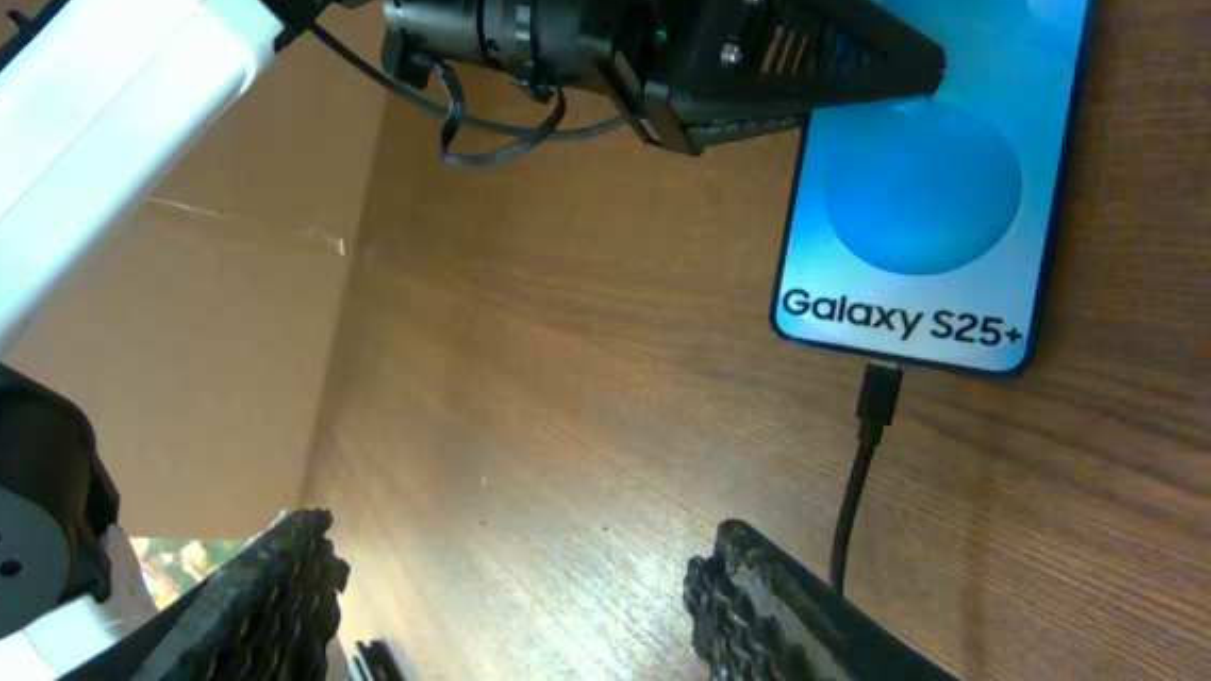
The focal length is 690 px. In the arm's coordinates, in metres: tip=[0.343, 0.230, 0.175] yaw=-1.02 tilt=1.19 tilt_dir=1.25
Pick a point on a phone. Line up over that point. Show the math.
Phone: pixel (929, 179)
Going straight down, the gripper lands at: (1108, 555)
Gap right in the image ≈ -0.009 m
Gap up in the image ≈ 0.111 m
Image right, in the arm's axes = (cos(yaw), sin(yaw)) = (cos(-1.02), sin(-1.02)) = (0.523, -0.852)
Image up, in the arm's axes = (-sin(yaw), cos(yaw)) = (0.852, 0.523)
Move = gap right × image right + gap up × image up = -0.009 × (0.523, -0.852) + 0.111 × (0.852, 0.523) = (0.090, 0.066) m
Target = tip + move = (0.343, 0.230) + (0.090, 0.066) = (0.433, 0.296) m
Distance to move = √(0.090² + 0.066²) = 0.112 m
Lined up before the move (within 0.02 m)? 0.112 ≥ 0.02, so no
